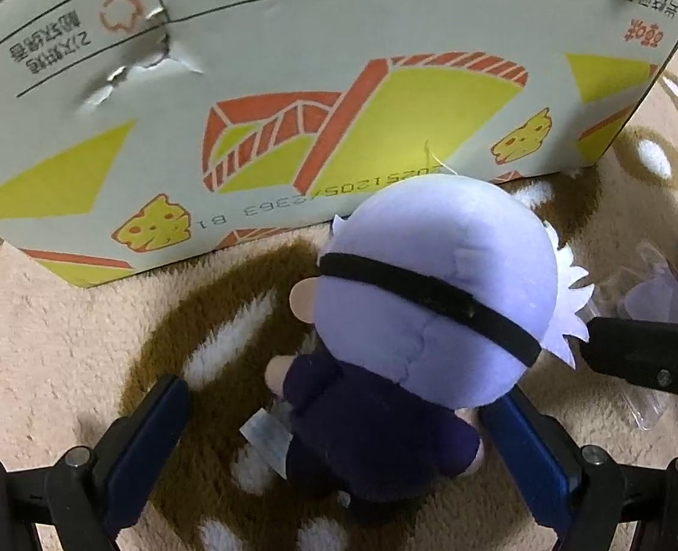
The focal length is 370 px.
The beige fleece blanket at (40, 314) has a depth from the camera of 12.7 centimeters.
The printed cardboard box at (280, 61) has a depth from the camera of 6.5 centimeters.
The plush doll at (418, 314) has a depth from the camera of 7.6 centimeters.
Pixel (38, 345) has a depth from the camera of 12.2 centimeters.
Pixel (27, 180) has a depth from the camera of 6.6 centimeters.
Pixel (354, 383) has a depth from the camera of 8.5 centimeters.
